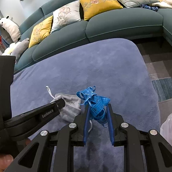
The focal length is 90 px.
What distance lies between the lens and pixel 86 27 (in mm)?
718

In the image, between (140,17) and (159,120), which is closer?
(159,120)

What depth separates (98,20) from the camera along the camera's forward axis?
675 millimetres

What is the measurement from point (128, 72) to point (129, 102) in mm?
76

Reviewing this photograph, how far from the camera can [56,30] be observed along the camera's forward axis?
38.19 inches

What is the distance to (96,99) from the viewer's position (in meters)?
0.133

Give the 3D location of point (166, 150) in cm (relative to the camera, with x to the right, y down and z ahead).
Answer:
(5.5, 4.8, 3.7)

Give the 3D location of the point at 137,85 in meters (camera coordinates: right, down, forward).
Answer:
(0.103, -0.001, 0.171)

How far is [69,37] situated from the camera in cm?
76.3

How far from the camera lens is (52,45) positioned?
0.834 meters

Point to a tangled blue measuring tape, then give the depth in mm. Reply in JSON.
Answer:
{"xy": [96, 102], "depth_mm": 129}

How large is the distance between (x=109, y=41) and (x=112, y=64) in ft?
0.410

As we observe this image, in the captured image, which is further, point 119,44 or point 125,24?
point 125,24

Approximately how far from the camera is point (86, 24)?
0.760m

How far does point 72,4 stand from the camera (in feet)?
2.785

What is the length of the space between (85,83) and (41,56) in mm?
892

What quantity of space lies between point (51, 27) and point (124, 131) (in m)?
1.389

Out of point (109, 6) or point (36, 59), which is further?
point (36, 59)
